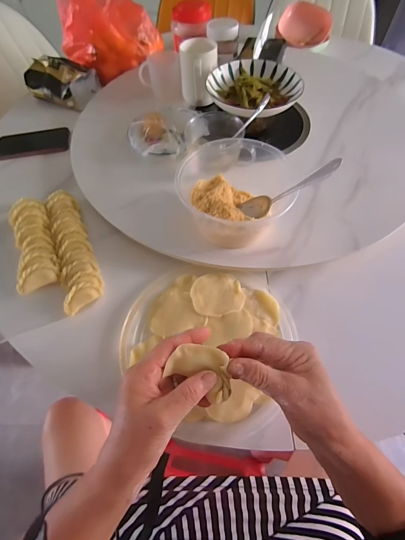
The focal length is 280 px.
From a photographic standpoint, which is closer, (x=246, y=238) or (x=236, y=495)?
(x=246, y=238)

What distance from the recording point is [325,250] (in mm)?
434

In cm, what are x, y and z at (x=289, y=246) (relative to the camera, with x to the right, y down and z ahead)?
(13.7, -3.8, 43.9)

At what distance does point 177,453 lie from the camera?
33.59 inches

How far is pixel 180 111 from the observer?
1.975 feet

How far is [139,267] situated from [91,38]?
25.88 inches

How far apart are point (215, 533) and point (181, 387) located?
14.94 inches

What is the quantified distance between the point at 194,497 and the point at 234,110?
0.70 metres

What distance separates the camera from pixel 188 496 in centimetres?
49.2

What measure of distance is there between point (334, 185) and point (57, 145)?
62.1cm

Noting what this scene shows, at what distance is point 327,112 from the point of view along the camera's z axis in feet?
2.02

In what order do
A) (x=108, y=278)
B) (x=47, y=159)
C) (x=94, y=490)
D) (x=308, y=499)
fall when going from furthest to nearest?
(x=47, y=159) > (x=308, y=499) > (x=108, y=278) > (x=94, y=490)

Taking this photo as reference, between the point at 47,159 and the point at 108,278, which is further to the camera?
the point at 47,159

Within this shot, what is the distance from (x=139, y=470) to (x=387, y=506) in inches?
8.44

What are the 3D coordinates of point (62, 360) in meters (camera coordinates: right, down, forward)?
(-0.197, 0.128, 0.395)

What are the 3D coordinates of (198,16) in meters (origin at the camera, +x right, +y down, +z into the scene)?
(-0.009, -0.565, 0.612)

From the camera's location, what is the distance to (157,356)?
269mm

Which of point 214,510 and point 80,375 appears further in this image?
point 214,510

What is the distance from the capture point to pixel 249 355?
27.5cm

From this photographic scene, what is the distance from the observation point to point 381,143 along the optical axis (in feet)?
1.85

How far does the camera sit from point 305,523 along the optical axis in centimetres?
46.1

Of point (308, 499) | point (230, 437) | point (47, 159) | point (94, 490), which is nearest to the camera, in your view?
point (94, 490)

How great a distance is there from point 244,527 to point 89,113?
2.833ft
